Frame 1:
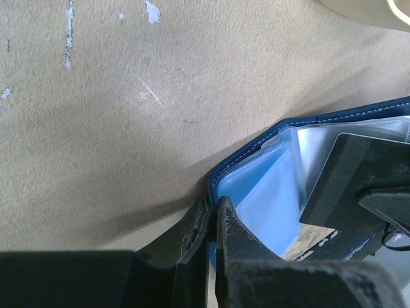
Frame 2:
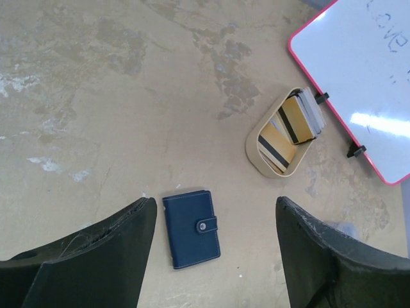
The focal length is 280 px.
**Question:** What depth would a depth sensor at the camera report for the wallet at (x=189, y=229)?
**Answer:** I'd estimate 0.411 m.

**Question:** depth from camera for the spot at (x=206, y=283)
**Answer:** I'd say 0.427 m.

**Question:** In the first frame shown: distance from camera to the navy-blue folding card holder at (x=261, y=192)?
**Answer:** 0.159 m.

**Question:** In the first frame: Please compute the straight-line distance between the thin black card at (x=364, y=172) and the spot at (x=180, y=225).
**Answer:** I get 0.122 m.

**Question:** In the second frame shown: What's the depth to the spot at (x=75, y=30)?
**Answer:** Around 0.408 m.

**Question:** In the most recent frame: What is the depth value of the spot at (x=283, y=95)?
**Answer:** Approximately 0.526 m.

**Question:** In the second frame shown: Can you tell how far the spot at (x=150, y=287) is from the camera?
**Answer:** The spot at (x=150, y=287) sits about 0.392 m away.

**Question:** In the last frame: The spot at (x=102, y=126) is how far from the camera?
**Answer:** Roughly 0.401 m from the viewpoint.

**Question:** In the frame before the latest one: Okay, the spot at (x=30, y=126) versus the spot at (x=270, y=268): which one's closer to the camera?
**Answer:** The spot at (x=270, y=268), it seems.

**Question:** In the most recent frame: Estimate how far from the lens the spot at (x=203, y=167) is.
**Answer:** Somewhere near 0.458 m.

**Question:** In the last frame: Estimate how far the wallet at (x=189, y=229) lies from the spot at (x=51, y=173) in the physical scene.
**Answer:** Straight line: 0.198 m.

